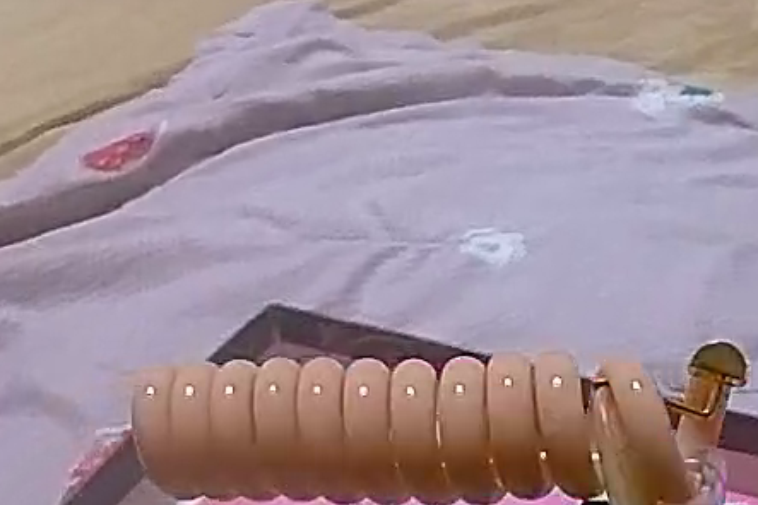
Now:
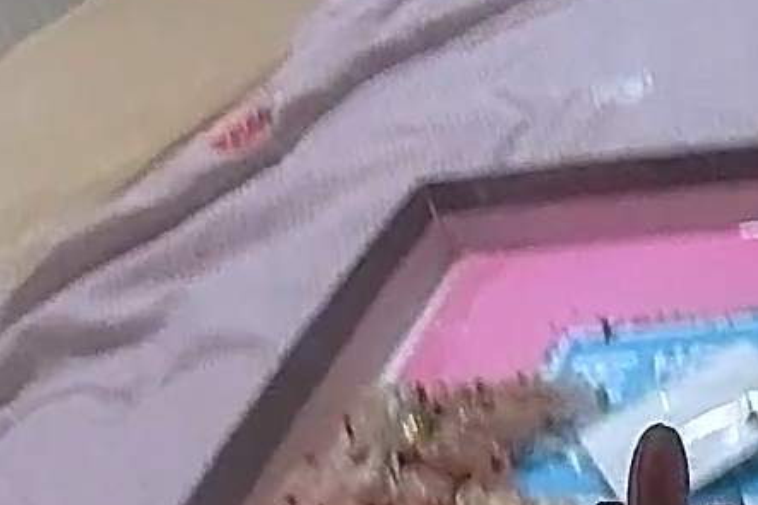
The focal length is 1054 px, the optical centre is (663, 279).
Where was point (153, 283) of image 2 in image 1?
out of view
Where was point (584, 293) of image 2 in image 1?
hidden
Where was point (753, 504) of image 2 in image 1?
out of view
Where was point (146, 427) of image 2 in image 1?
out of view
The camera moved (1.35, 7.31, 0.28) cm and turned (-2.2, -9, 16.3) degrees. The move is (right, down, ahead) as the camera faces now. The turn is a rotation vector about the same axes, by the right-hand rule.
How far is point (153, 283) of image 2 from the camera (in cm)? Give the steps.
Same point in image 1: out of view, so can't triangulate
Estimated depth ~ 49.3 cm
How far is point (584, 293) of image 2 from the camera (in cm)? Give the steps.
Same point in image 1: hidden, so can't triangulate
Estimated depth ~ 41.1 cm
